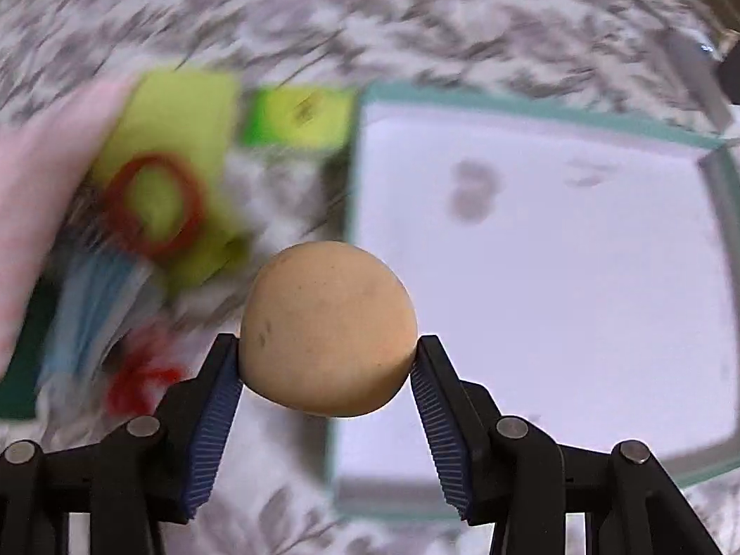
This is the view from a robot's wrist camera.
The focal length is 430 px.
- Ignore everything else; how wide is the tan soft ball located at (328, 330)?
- About 4.5 centimetres
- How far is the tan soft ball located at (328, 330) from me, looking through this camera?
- About 10.3 centimetres
